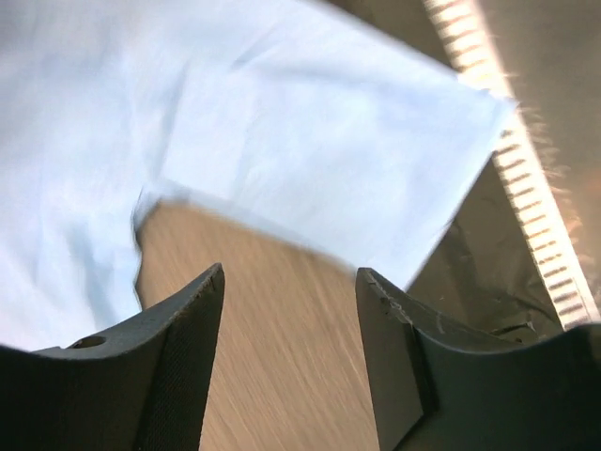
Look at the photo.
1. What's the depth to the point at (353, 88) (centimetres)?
26.8 centimetres
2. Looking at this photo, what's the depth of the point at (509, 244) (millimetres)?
276 millimetres
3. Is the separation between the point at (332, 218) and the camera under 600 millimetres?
yes
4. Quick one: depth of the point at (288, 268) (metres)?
0.302 metres
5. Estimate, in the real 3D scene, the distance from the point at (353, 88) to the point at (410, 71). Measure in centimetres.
4.2 centimetres
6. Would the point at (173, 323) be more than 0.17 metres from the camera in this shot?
no
